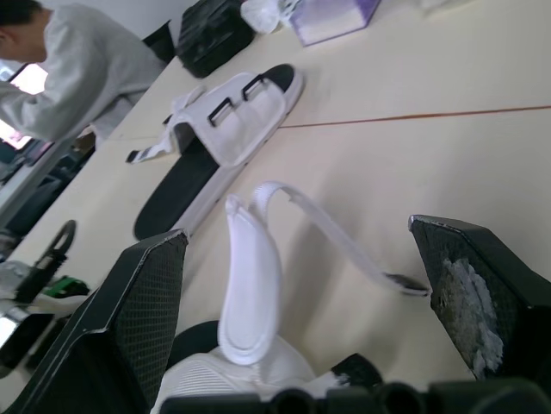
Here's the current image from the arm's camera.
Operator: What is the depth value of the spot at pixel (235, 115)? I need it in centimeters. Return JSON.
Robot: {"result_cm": 34.6}
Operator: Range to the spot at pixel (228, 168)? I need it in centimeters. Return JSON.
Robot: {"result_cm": 35.3}
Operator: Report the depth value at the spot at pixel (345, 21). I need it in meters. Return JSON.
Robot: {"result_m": 0.398}
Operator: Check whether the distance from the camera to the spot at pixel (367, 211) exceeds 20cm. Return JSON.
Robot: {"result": true}
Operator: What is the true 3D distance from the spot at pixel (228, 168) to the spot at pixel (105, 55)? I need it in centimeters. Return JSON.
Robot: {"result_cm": 76.0}
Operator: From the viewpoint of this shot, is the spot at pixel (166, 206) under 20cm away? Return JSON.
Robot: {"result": false}
